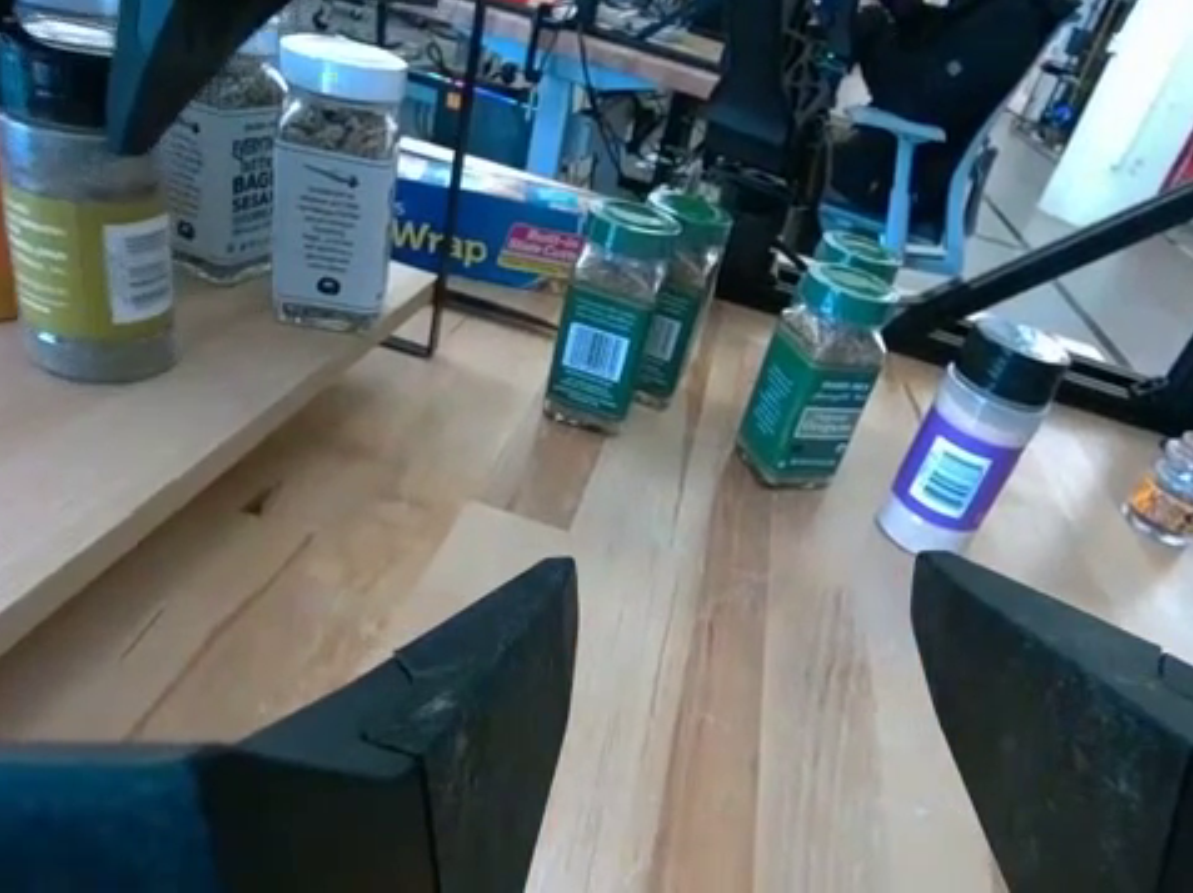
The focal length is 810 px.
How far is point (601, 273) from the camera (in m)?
0.372
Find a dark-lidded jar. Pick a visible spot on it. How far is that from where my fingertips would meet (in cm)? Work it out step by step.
Where the fingertips would meet: at (737, 591), depth: about 11.0 cm
Dark-lidded jar: at (704, 218), depth: about 40.9 cm
Ahead = object depth - fingertip depth = 40.9 - 11.0 = 29.9 cm
Right of the fingertips: about 1.1 cm
Down from the fingertips: about -13.6 cm
Total distance = sqrt(ahead^2 + right^2 + down^2) = sqrt(29.9^2 + 1.1^2 + (-13.6)^2) = 32.9 cm
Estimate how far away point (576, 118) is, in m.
2.127
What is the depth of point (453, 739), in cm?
6.3
